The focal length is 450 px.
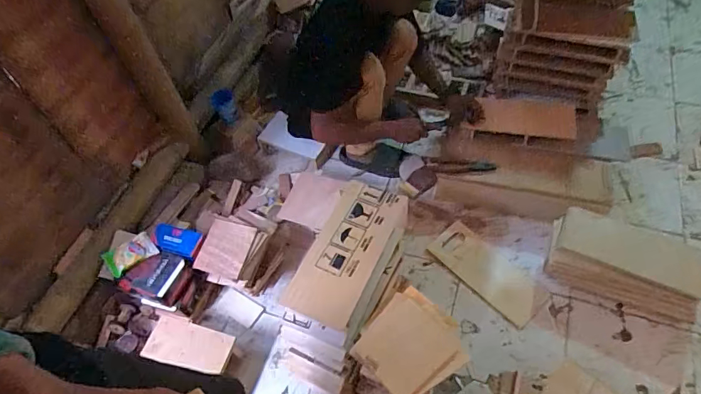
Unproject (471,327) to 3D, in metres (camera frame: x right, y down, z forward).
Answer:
(0.334, 0.361, 1.243)

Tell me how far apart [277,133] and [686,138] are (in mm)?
1430

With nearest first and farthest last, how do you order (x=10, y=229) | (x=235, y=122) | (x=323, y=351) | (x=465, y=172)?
(x=323, y=351)
(x=10, y=229)
(x=465, y=172)
(x=235, y=122)

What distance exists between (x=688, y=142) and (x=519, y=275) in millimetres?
842

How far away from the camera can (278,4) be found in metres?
1.59

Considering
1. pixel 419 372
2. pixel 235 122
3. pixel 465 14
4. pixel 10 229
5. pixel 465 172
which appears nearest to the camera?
pixel 419 372

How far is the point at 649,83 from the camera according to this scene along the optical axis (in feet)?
5.68

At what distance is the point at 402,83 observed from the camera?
68.79 inches

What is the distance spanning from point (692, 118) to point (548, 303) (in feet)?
3.21

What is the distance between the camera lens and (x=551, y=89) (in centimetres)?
152.3

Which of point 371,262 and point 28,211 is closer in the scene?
point 371,262

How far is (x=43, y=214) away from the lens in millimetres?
1146

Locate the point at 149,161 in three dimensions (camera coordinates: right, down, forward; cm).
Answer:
(-62.2, -11.0, 139.3)

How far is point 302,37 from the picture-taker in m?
1.47

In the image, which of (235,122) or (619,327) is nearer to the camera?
(619,327)

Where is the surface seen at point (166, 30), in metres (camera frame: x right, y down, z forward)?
(-0.581, -0.526, 1.417)

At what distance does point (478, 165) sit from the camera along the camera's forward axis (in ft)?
4.54

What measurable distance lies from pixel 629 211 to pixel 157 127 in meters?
1.49

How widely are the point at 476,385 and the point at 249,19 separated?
1325mm

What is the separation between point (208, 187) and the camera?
4.838ft

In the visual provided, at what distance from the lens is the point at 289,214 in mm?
1388

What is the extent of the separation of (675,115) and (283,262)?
4.946 ft

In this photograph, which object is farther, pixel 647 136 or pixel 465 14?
pixel 465 14
